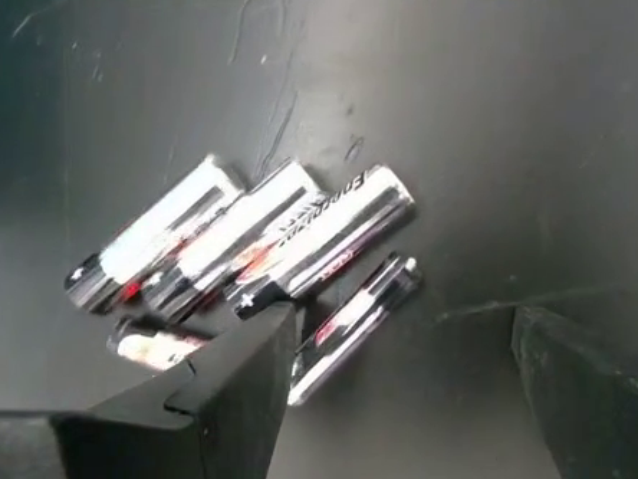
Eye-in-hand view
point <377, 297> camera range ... 11.3 cm
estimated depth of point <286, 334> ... 9.9 cm
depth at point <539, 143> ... 11.2 cm
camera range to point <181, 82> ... 13.0 cm
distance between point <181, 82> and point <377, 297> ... 7.8 cm
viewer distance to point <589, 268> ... 10.8 cm
